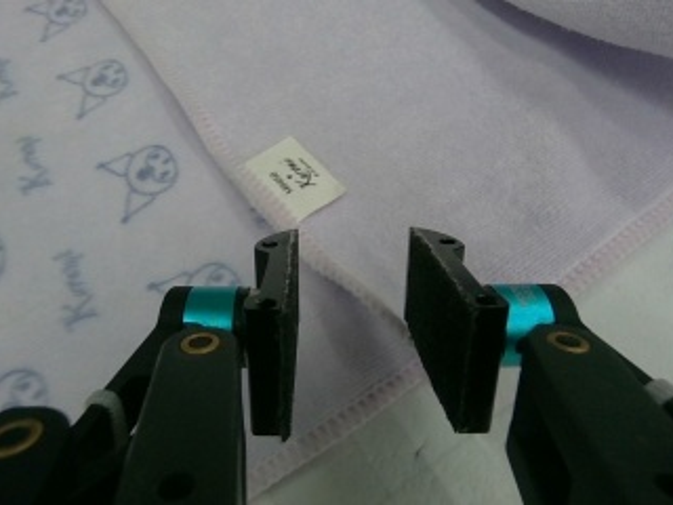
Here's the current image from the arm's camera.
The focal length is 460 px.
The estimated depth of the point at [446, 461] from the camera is 11 centimetres.
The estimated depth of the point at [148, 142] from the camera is 16 centimetres.
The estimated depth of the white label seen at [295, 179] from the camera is 15 centimetres.
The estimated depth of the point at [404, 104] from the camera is 16 centimetres.
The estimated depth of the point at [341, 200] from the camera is 14 centimetres.
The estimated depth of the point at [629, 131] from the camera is 15 centimetres.
